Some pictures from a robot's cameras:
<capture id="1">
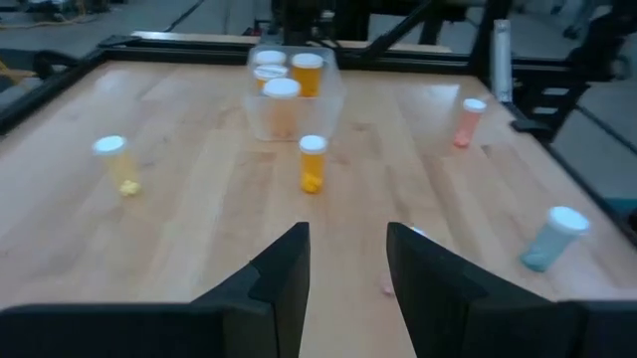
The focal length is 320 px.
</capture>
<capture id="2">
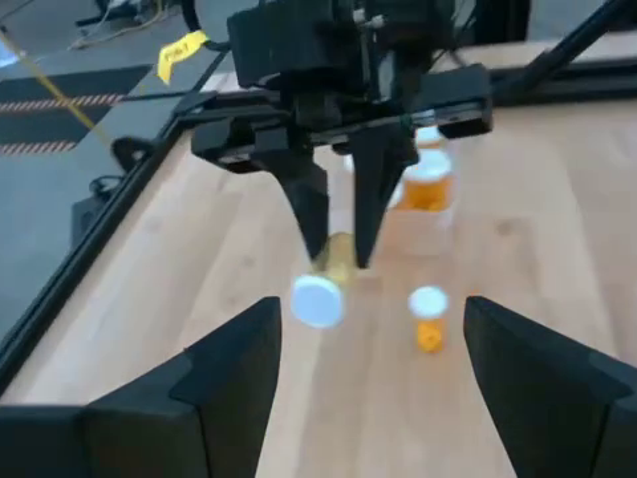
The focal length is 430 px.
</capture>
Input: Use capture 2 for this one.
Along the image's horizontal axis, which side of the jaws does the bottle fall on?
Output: right
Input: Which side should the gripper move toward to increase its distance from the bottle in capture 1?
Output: left
